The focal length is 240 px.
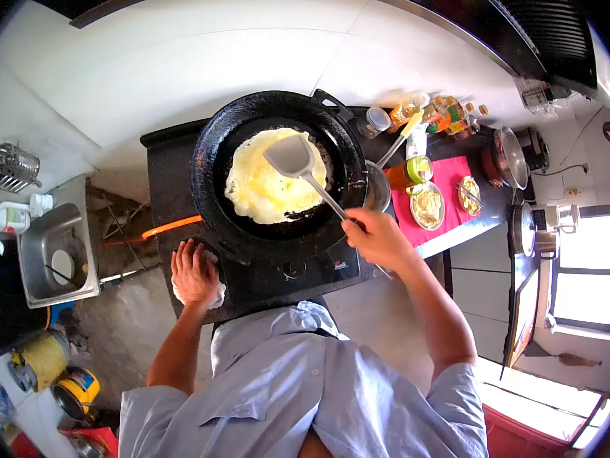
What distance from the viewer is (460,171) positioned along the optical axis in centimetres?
84.0

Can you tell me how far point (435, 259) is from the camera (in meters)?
1.663

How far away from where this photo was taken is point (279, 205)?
1.574 feet

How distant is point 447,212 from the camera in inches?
31.97

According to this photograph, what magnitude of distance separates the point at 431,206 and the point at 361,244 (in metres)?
0.521

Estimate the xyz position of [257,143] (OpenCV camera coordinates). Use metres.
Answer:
(-0.101, -0.186, 0.479)

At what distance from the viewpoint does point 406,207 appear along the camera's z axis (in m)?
0.751

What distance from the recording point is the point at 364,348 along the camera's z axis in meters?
0.350

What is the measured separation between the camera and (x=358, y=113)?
0.711 m

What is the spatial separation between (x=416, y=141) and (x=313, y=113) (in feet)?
1.411

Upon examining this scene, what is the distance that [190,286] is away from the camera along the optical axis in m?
0.511

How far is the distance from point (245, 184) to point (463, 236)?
2.881 ft

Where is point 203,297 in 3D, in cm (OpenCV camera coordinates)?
(-24.1, 16.2, 50.4)

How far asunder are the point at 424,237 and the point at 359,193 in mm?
415

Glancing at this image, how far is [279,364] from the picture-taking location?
11.40 inches

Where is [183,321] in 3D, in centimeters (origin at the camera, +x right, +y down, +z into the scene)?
(-26.0, 19.7, 42.5)

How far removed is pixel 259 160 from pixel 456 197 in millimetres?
800

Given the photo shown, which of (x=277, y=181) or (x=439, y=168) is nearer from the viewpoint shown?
(x=277, y=181)

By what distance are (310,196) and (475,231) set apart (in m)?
0.843
